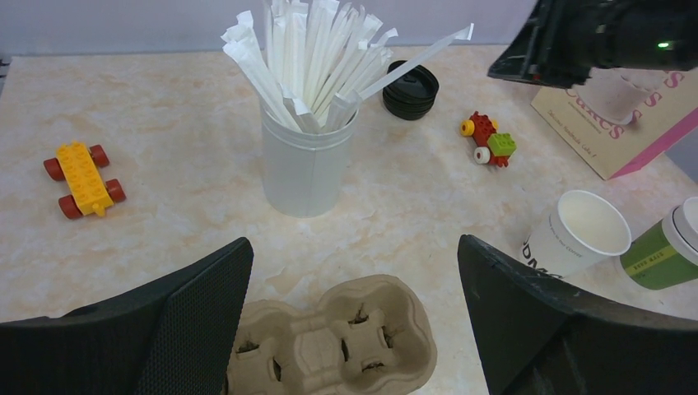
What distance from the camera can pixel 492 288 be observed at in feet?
0.362

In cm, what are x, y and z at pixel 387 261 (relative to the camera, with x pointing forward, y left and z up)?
(45.4, -4.1, -8.1)

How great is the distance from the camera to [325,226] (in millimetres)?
468

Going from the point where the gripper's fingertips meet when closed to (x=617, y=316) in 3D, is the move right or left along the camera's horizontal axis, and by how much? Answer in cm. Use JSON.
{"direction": "right", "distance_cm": 5.0}

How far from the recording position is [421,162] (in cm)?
56.8

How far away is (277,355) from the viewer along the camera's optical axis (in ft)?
1.060

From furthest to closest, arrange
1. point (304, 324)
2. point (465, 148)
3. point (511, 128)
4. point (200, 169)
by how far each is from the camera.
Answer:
point (511, 128) → point (465, 148) → point (200, 169) → point (304, 324)

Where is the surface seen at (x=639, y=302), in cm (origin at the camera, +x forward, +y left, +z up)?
(48.4, -39.3, -14.4)

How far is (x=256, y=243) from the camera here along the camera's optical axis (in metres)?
0.437

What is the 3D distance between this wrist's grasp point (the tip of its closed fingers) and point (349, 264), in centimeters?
29.9

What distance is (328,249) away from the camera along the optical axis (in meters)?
0.449

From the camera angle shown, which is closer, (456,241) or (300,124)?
(300,124)

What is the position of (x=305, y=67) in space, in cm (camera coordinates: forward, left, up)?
(38.0, 5.3, 14.0)

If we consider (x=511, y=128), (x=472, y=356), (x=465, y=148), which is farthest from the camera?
(x=511, y=128)

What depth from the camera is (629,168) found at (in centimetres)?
61.2

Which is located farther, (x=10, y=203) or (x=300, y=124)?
(x=10, y=203)

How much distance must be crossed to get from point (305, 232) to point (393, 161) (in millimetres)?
189

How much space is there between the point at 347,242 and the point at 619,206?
47.5 cm

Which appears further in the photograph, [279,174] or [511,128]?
[511,128]

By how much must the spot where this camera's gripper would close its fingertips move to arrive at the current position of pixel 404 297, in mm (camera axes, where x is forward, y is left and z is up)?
(196, -48, -78)

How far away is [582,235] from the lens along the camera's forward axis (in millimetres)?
447

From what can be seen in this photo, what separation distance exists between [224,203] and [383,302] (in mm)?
244

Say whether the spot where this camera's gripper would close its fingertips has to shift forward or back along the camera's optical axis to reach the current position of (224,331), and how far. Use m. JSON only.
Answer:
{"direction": "back", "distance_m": 0.034}

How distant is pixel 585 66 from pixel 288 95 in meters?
0.298

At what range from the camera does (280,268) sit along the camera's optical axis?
1.387 ft

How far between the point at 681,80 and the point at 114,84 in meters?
0.842

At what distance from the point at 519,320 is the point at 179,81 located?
2.069 ft
